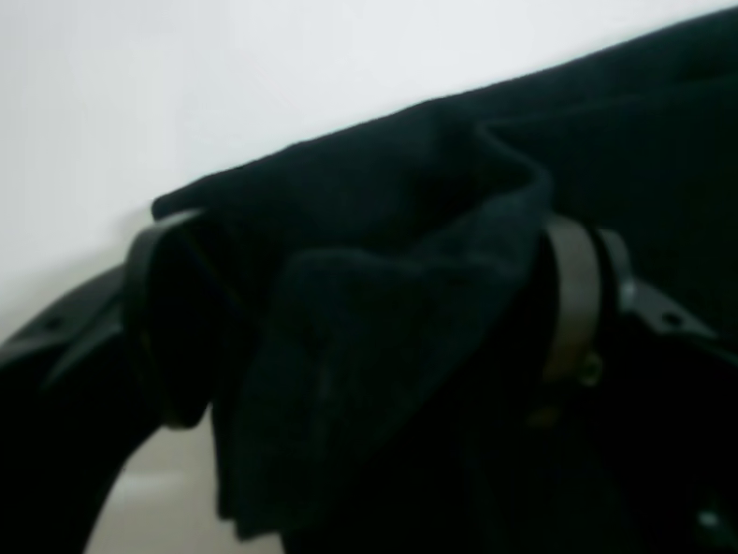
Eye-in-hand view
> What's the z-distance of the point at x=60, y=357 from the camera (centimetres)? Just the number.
7
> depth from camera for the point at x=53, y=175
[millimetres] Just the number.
138
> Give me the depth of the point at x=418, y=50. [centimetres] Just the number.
13
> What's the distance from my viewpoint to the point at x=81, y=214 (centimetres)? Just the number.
14
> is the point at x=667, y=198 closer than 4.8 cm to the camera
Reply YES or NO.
NO
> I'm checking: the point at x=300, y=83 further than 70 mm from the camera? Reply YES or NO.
YES
